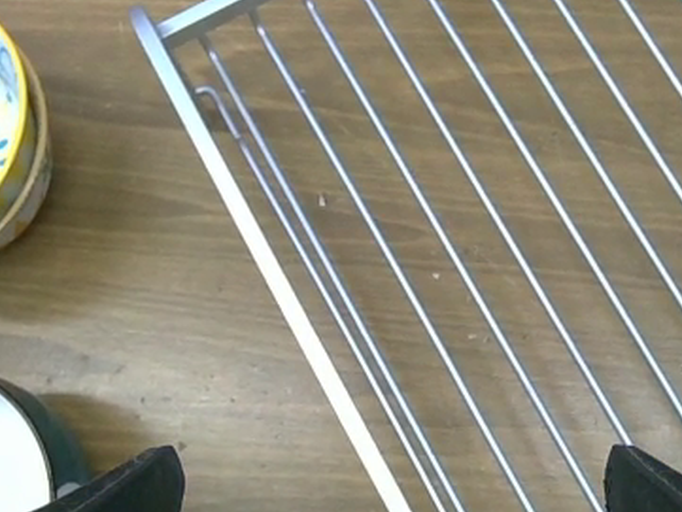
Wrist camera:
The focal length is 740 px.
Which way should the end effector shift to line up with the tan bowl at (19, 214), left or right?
left
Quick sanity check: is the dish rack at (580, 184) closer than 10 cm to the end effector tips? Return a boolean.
false
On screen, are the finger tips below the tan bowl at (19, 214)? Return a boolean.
true
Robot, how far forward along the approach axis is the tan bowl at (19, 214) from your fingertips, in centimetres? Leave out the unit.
17.1
